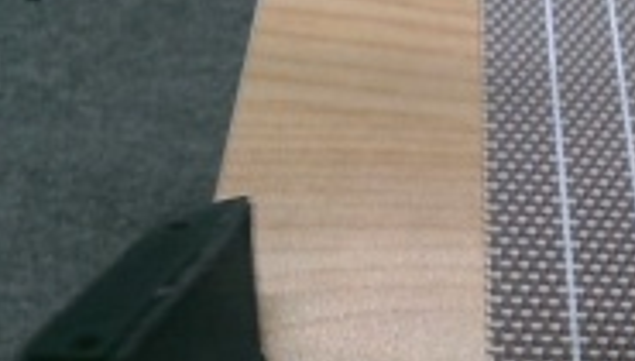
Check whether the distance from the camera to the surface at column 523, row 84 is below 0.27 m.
Yes

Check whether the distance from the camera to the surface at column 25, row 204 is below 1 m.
Yes

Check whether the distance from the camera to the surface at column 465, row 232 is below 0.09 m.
No

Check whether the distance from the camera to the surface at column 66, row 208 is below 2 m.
Yes

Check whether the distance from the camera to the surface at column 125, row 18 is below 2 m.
Yes

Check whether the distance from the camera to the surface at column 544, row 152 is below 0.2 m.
Yes

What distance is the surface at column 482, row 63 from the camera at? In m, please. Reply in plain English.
Estimated at 0.132 m.

